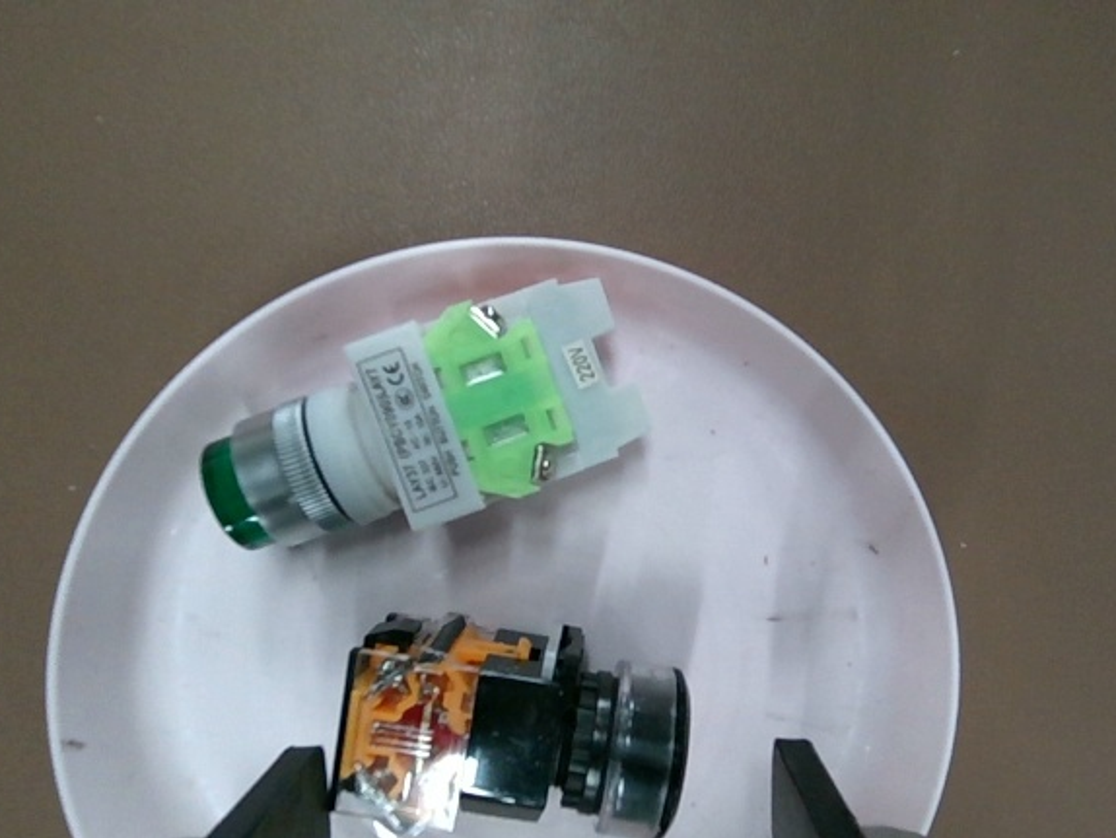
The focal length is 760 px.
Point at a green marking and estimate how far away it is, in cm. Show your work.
Location: (506, 407)
Opposite edges: (452, 414), (552, 377)
Size in the image = √((552 − 452)² + (414 − 377)²) = 107 px
Physical size ≈ 1.9 cm
Depth = focal length × physical size ÷ size in the image = 760 × 1.9 ÷ 107 = 13.5 cm
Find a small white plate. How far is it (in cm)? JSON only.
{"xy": [753, 549], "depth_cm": 17.1}
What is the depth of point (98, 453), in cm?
16.1
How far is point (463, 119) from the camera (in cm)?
16.1
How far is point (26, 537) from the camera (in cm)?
16.2
